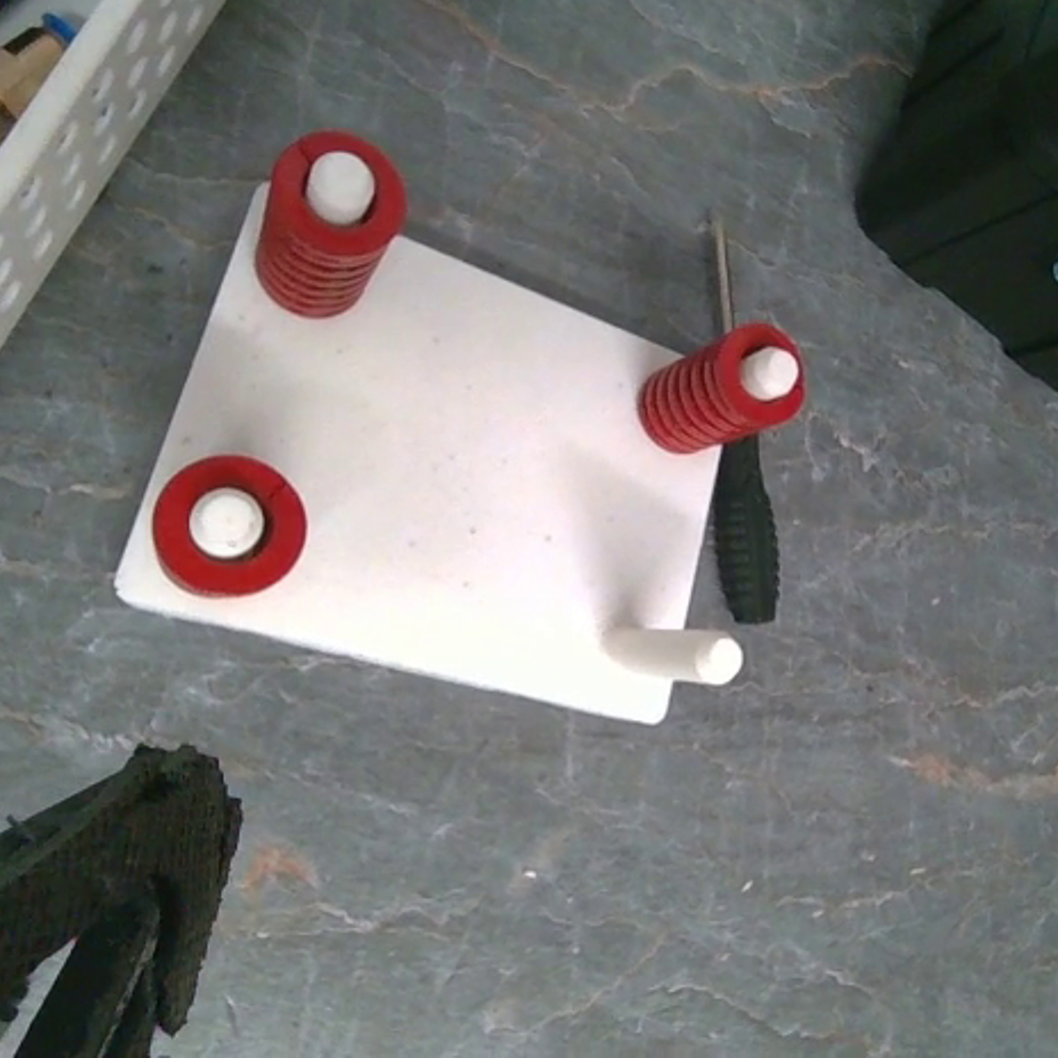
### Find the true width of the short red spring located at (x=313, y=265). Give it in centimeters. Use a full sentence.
To fit around the short red spring located at (x=313, y=265), the fingers should spread 3.0 cm.

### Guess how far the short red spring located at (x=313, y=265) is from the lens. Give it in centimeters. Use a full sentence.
The camera sees the short red spring located at (x=313, y=265) at a depth of 22.0 cm.

